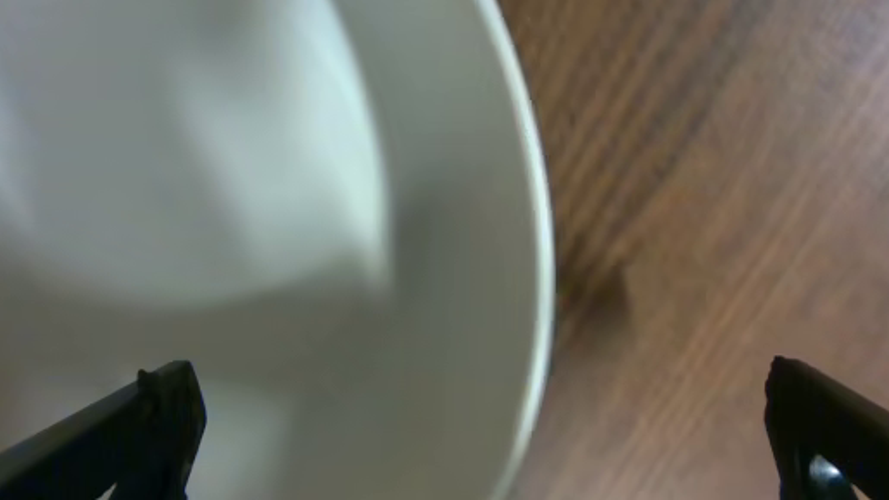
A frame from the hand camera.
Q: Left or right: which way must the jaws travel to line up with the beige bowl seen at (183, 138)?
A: left
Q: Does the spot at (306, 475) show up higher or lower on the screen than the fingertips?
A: lower
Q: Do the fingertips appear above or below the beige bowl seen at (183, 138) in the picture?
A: below
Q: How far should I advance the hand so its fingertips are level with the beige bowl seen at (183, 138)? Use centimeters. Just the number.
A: 5.9
